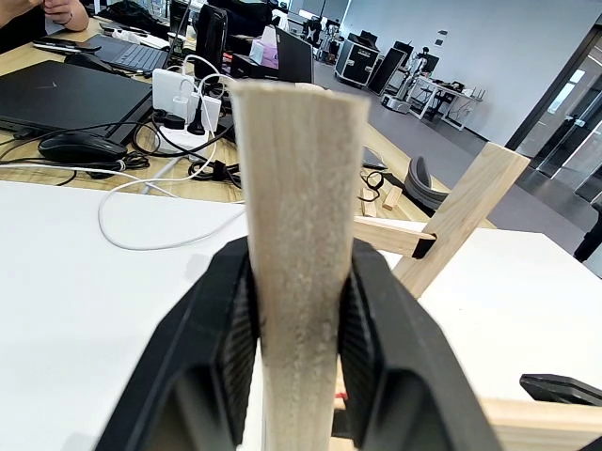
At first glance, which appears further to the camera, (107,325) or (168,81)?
(168,81)

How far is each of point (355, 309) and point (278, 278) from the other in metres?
0.019

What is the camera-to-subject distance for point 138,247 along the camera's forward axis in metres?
0.329

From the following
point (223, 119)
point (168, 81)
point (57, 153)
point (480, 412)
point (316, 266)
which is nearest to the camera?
point (480, 412)

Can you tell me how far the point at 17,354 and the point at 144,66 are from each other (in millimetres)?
887

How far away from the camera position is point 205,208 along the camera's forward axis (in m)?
0.424

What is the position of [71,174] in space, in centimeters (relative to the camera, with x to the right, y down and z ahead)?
(-31.5, -8.1, 39.6)

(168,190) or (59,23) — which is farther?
(59,23)

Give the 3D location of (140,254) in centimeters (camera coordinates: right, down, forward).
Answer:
(-17.9, 2.4, 32.3)

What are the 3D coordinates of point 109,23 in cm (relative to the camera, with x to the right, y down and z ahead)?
(-75.6, -83.4, 112.7)

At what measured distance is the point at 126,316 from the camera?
10.42 inches

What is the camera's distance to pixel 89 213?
34.5cm

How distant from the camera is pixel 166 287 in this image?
0.301 m

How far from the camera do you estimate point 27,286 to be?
257 mm

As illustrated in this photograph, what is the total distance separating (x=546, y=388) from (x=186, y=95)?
2.144 ft

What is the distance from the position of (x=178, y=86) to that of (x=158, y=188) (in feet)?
0.828

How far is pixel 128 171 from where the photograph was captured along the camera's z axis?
17.53 inches

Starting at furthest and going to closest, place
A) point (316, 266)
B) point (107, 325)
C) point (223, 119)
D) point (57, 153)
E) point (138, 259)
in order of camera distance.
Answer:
1. point (223, 119)
2. point (57, 153)
3. point (138, 259)
4. point (107, 325)
5. point (316, 266)

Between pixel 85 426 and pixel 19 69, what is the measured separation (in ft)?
2.542

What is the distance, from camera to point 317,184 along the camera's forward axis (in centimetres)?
6.2

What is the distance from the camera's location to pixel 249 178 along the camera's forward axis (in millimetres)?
62

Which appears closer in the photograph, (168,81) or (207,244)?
(207,244)

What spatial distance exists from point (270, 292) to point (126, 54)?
3.707 feet
